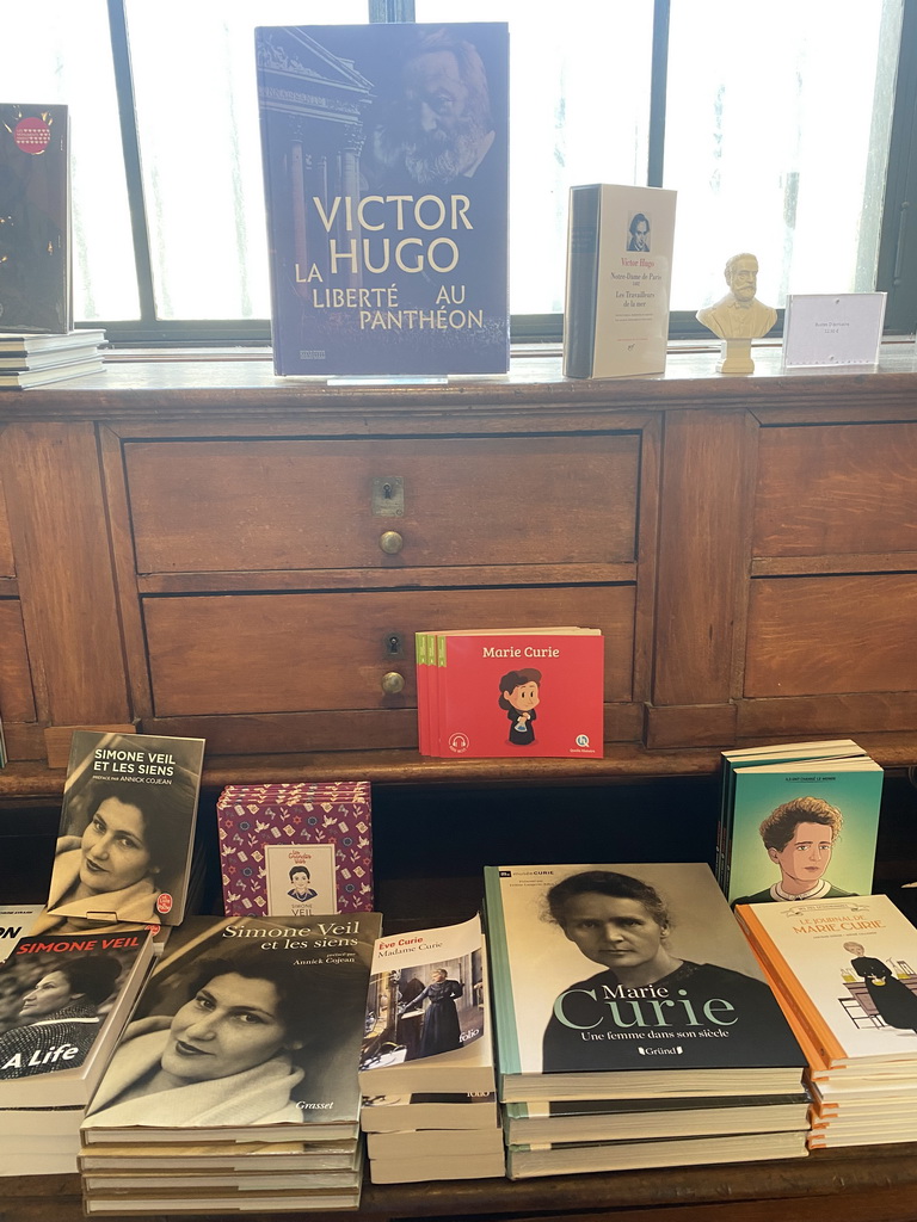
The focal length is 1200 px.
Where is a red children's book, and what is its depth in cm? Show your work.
Location: (514, 695)
Endpoints: (418, 697), (602, 690)
Span in the image = sqrt((602 - 418)**2 + (697 - 690)**2) = 184 px
Actual span ~ 16.7 cm
Depth = focal length * actual span / span in the image = 1200 * 16.7 / 184 = 108.9 cm
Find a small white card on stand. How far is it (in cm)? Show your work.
Location: (832, 328)
Endpoints: (783, 334), (882, 321)
Span in the image = sqrt((882 - 783)**2 + (334 - 321)**2) = 100 px
Actual span ~ 9.1 cm
Depth = focal length * actual span / span in the image = 1200 * 9.1 / 100 = 109.2 cm
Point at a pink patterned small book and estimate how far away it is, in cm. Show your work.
Location: (296, 849)
Endpoints: (220, 853), (371, 845)
Span in the image = sqrt((371 - 220)**2 + (853 - 845)**2) = 151 px
Actual span ~ 13.8 cm
Depth = focal length * actual span / span in the image = 1200 * 13.8 / 151 = 109.7 cm
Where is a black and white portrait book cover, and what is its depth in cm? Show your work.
Location: (626, 973)
Endpoints: (490, 931), (785, 1022)
Span in the image = sqrt((785 - 490)**2 + (1022 - 931)**2) = 309 px
Actual span ~ 26.1 cm
Depth = focal length * actual span / span in the image = 1200 * 26.1 / 309 = 101.4 cm
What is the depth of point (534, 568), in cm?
107.8
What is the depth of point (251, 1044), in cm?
96.7
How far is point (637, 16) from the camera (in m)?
1.37
